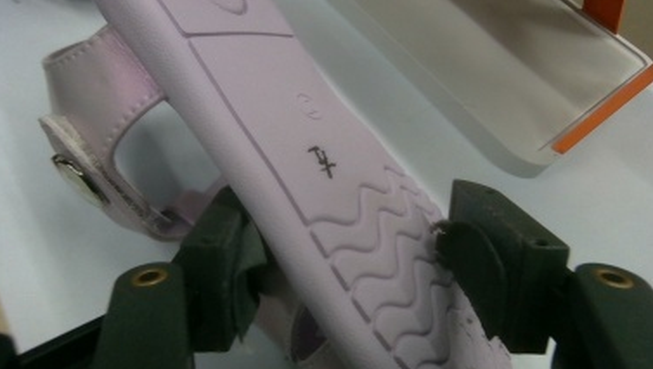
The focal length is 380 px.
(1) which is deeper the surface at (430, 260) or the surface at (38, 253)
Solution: The surface at (38, 253)
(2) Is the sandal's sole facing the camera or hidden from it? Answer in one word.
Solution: Facing
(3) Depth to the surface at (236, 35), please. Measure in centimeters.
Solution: 9.0 cm
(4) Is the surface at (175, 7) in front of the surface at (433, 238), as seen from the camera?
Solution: Yes
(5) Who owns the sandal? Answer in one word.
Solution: Unknown
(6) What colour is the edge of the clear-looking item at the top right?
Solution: Orange
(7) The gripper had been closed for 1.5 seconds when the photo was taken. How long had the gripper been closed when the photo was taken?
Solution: 1.5 seconds
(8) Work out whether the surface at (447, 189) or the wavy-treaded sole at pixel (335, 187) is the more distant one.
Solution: The surface at (447, 189)
